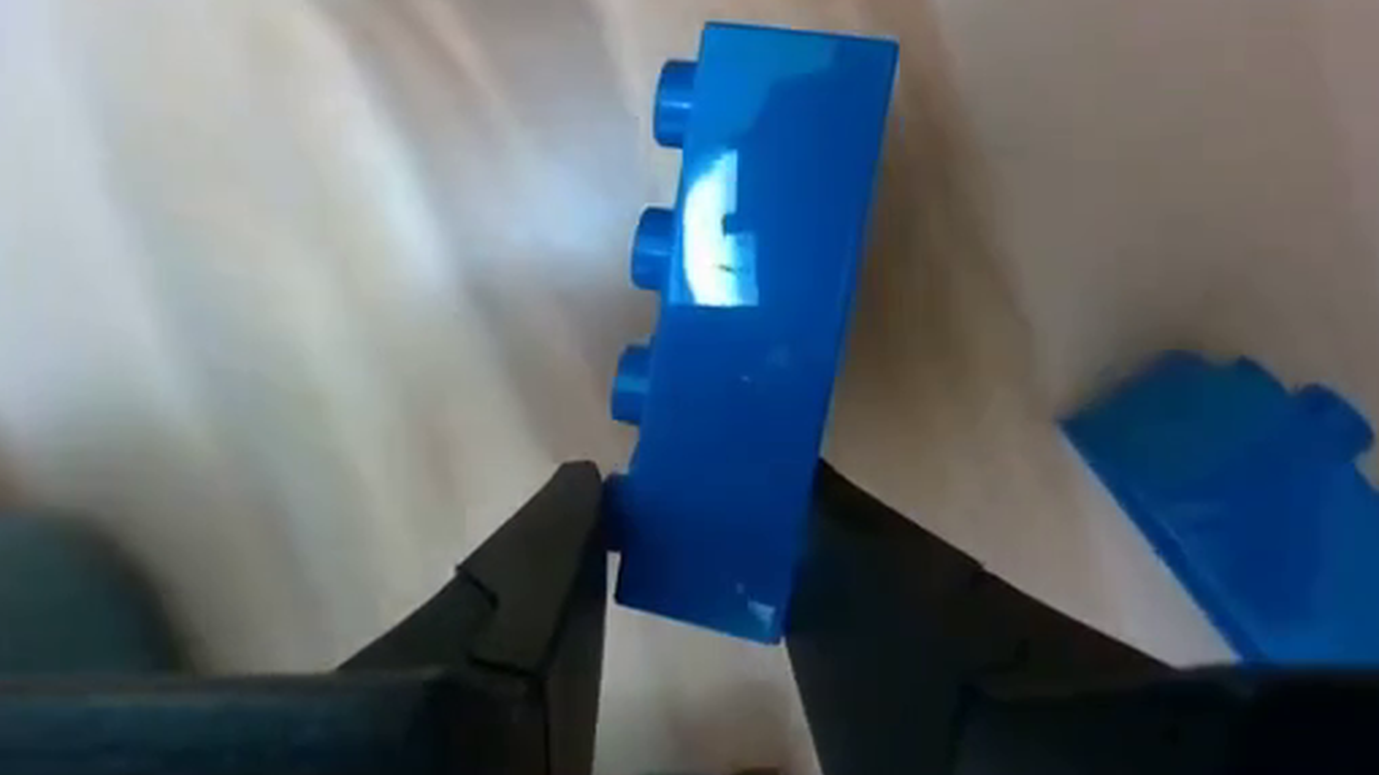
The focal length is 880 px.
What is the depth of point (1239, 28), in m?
0.116
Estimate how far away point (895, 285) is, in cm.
13.0
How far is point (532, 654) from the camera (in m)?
0.061
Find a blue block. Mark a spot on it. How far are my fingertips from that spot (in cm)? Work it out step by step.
Where the fingertips would meet: at (686, 506), depth ≈ 11.0 cm
Blue block: at (773, 109), depth ≈ 8.6 cm
Forward = object depth - fingertip depth = 8.6 - 11.0 = -2.4 cm
Right of the fingertips ≈ 0.6 cm
Down from the fingertips ≈ -4.3 cm
Total distance = √(forward² + right² + down²) = √((-2.4)² + 0.6² + (-4.3)²) = 5.0 cm
